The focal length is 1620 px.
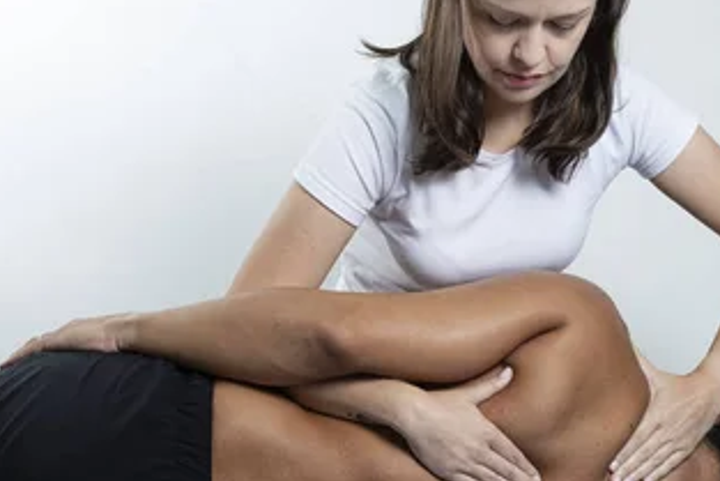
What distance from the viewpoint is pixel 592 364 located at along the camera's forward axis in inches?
79.7

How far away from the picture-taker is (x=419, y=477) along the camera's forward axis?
1995 mm

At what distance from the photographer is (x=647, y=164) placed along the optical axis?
2.48 metres

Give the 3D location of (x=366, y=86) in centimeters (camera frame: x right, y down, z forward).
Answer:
(1, -23, 244)

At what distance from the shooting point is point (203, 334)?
2.06 metres

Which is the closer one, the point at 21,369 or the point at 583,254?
the point at 21,369

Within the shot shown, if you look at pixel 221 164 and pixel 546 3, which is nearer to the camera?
pixel 546 3

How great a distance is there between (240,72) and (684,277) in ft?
3.53

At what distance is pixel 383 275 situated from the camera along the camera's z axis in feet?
8.35

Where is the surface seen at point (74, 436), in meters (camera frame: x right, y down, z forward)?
(-0.36, 0.25, 2.03)

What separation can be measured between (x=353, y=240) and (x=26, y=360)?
68cm

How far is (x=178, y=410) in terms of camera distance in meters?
2.04

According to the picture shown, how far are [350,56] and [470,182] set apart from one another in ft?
3.85

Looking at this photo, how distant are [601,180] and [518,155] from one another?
16cm

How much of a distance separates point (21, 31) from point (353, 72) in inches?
31.7

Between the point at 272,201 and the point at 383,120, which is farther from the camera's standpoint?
the point at 272,201

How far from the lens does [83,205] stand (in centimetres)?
370

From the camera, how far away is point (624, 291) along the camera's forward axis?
3555 mm

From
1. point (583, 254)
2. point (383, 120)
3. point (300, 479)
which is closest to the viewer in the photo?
point (300, 479)

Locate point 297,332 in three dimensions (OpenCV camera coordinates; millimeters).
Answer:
(-76, 113, 1986)

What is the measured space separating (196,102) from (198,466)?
173 cm

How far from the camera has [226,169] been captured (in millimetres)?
3607

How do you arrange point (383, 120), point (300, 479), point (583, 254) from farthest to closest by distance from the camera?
point (583, 254) → point (383, 120) → point (300, 479)
